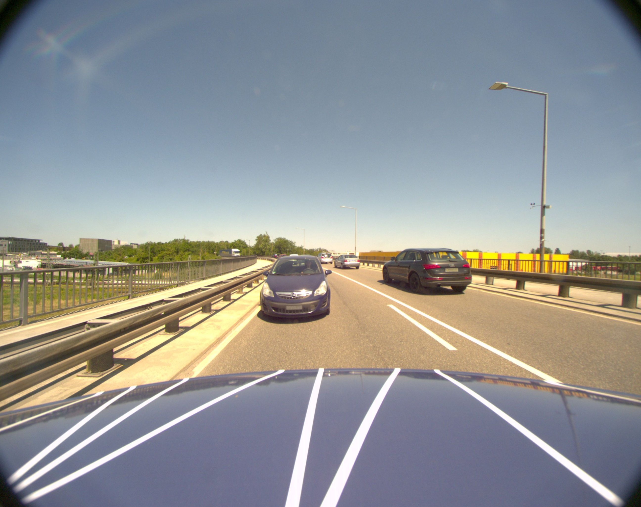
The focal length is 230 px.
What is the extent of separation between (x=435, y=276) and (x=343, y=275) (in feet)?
30.1

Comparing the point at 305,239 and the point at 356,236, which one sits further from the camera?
the point at 305,239

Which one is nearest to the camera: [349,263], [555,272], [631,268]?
[631,268]

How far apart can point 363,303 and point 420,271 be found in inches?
92.3

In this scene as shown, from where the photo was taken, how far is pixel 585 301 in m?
6.74

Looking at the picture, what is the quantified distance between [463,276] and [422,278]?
123cm

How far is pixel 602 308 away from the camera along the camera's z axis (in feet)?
19.0

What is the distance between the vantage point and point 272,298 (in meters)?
4.89

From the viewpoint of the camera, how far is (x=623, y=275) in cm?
726

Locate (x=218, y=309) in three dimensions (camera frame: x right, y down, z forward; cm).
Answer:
(-288, 148, 630)

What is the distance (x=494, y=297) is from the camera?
7.73 metres

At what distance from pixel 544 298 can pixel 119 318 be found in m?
11.8

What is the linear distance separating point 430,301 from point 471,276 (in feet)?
4.68

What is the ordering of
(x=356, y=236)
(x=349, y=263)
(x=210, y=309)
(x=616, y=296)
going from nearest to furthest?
1. (x=210, y=309)
2. (x=616, y=296)
3. (x=349, y=263)
4. (x=356, y=236)

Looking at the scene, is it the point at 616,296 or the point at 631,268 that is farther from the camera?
the point at 631,268

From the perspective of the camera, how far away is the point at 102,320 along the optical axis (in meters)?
5.02

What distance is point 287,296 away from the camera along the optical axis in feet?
15.9

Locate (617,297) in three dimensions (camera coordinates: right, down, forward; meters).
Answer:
(6.87, 0.97, 5.23)

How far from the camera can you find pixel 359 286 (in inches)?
427

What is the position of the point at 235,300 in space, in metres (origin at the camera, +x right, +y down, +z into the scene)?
(-2.85, 1.47, 7.43)

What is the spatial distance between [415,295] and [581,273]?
20.2 ft

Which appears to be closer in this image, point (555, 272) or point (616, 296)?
point (616, 296)

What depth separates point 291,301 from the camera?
4.71 m
